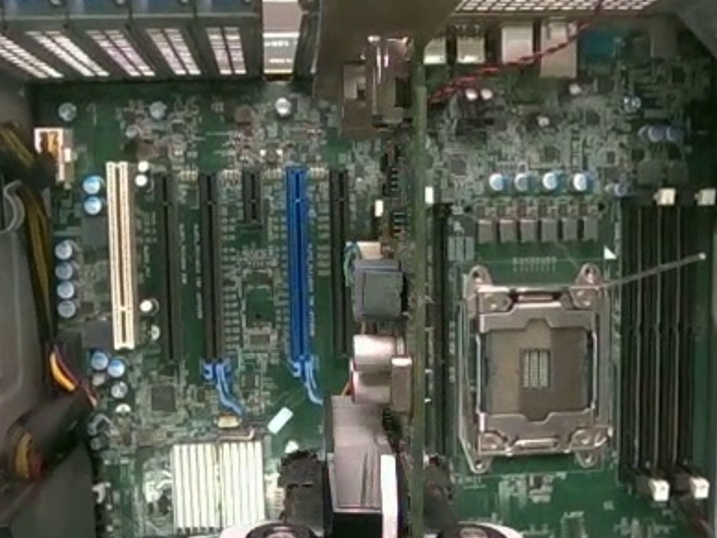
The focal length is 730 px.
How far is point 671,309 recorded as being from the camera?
36.9 centimetres

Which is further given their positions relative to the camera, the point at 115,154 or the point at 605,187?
the point at 605,187

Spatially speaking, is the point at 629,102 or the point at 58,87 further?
the point at 629,102

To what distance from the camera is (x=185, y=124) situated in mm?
338

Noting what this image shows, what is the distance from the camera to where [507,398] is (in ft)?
1.19

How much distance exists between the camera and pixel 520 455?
1.204ft

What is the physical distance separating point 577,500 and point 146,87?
29.3 cm

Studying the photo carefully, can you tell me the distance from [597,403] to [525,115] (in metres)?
0.15

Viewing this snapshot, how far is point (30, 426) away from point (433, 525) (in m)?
0.21

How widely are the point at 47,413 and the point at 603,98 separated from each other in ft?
0.95

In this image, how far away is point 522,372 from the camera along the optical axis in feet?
1.19

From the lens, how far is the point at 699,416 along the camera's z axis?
37.6 cm

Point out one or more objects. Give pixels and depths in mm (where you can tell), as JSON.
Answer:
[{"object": "gpu", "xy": [418, 281]}, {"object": "CPU socket", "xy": [531, 366], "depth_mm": 362}]

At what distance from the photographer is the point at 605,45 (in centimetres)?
35.1

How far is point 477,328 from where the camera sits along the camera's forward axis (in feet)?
1.17

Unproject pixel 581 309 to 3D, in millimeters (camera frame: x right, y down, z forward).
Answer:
(109, 20, 362)

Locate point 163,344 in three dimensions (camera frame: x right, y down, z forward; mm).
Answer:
(-91, 35, 336)
